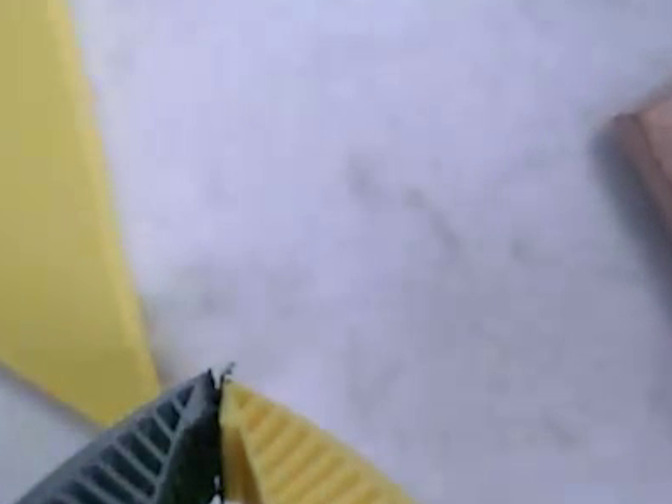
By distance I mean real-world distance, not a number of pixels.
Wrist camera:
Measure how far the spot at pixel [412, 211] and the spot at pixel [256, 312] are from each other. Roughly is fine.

0.03 meters.

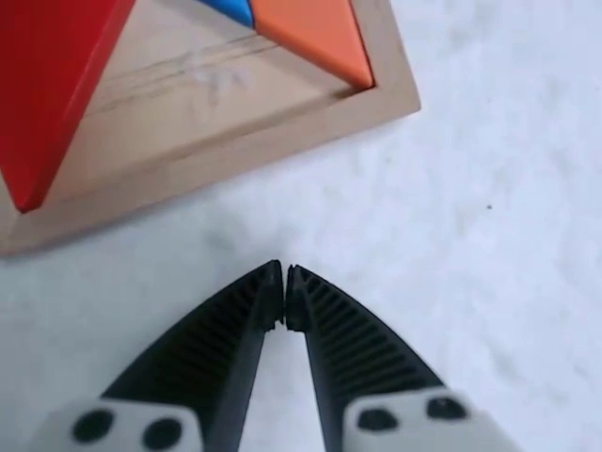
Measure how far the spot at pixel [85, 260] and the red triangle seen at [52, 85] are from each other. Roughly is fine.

0.06 meters.

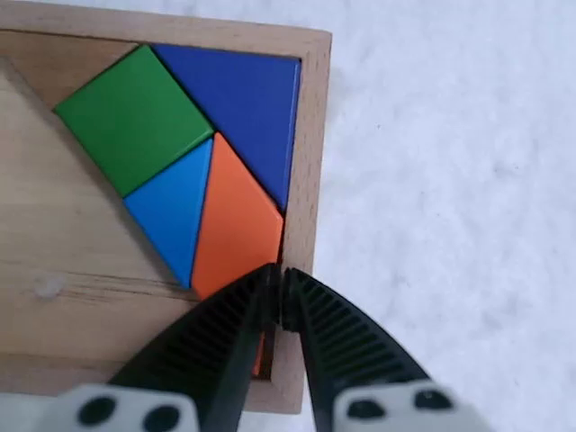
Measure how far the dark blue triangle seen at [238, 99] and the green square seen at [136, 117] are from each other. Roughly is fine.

0.03 meters.

